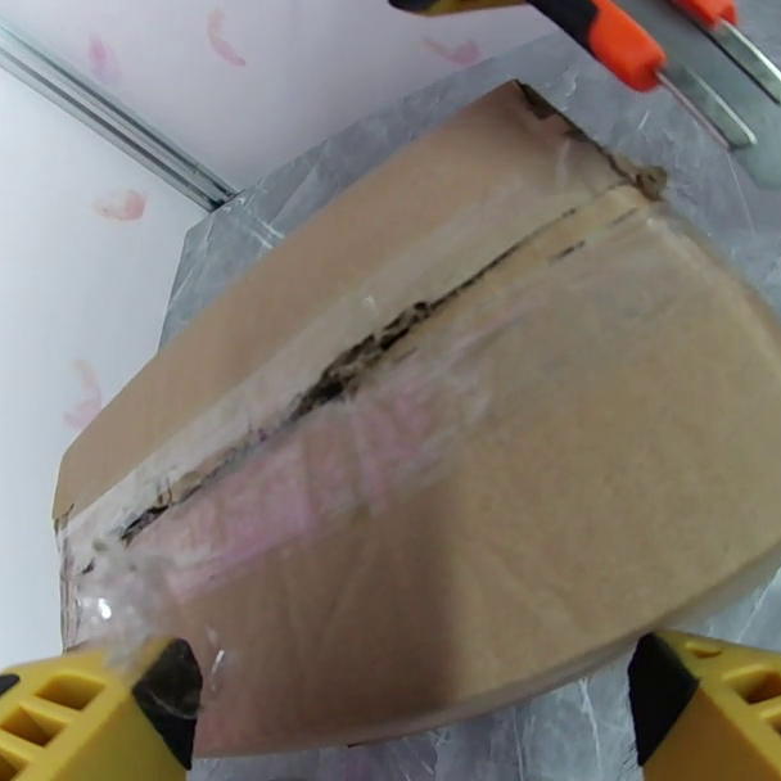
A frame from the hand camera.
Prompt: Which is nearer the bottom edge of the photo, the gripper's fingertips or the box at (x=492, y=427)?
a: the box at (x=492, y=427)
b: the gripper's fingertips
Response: b: the gripper's fingertips

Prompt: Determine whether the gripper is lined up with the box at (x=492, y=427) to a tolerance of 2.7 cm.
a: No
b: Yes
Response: a: No

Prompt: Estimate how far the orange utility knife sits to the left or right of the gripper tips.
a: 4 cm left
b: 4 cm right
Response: b: 4 cm right

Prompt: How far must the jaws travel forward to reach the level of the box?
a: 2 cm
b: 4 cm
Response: a: 2 cm

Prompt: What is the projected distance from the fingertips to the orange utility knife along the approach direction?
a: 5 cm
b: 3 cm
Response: b: 3 cm

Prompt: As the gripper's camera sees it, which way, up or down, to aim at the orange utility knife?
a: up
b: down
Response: a: up

